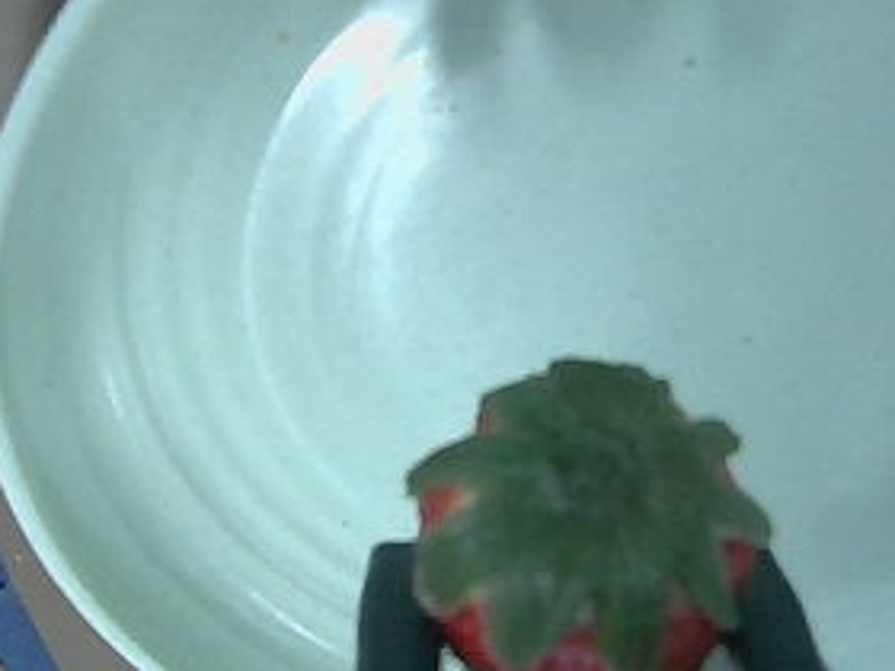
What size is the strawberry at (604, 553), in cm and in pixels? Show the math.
Actual size ≈ 3.0 cm
Edges: (477, 426), (706, 654)
Size in pixels = sqrt((706 - 477)^2 + (654 - 426)^2) = 323 px
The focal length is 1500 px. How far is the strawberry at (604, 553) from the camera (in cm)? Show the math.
Depth = focal length * actual size / size in pixels = 1500 * 3.0 / 323 = 13.9 cm
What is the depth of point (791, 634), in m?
0.13
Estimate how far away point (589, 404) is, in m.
0.15
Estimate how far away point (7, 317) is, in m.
0.18
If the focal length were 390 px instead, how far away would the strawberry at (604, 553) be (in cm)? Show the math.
Depth = focal length * actual size / size in pixels = 390 * 3.0 / 323 = 3.6 cm
